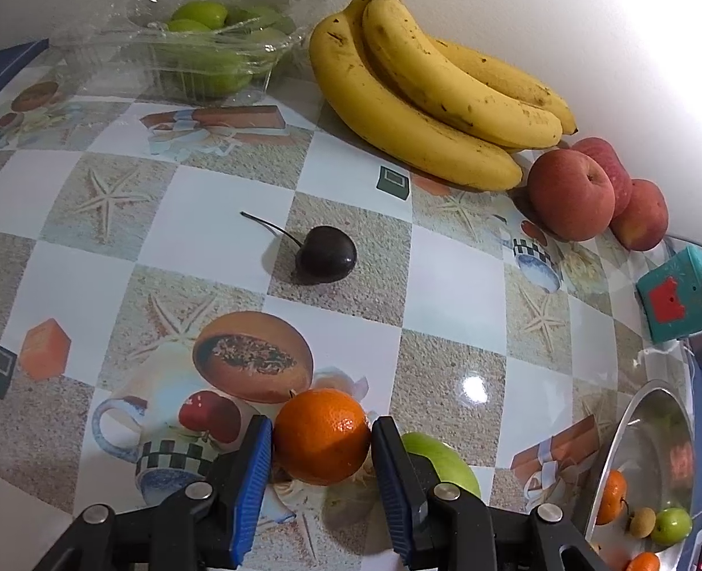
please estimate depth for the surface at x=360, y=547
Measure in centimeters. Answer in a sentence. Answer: That's 12.0cm.
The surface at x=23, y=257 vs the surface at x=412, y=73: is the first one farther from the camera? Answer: No.
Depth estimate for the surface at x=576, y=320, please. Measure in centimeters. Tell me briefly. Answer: Somewhere near 21.2cm.
